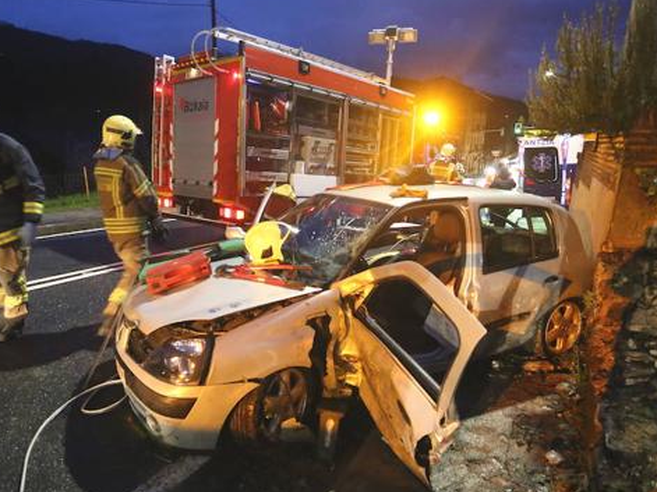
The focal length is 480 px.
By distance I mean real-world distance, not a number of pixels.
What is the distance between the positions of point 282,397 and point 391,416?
60cm

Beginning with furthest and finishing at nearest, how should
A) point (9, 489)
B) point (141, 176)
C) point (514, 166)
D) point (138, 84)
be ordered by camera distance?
point (138, 84) > point (514, 166) > point (141, 176) > point (9, 489)

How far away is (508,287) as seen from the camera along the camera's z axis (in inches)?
144

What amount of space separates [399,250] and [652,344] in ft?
6.36

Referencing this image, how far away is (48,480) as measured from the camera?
2.37 metres

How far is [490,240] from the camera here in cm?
388

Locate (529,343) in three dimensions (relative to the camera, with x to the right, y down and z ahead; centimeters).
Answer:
(160, 78, 394)

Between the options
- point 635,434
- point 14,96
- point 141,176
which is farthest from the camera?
point 14,96

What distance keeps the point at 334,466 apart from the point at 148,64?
205ft

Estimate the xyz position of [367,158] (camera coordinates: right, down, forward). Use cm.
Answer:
(71, -163, 901)

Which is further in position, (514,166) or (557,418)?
(514,166)

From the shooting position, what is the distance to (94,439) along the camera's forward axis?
271cm

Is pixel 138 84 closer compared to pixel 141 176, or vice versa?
pixel 141 176

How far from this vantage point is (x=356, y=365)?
8.96ft

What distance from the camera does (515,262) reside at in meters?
3.79

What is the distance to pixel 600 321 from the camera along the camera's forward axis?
412 cm

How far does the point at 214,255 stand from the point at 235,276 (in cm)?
73

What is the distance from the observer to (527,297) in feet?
12.4

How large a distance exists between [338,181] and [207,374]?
20.9 feet

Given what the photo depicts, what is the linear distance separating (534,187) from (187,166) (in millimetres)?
9077

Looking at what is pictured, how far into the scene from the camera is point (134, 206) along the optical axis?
428 cm

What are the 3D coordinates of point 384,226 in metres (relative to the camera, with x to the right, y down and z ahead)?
(0.36, -0.13, 3.17)

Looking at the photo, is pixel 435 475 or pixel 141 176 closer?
pixel 435 475
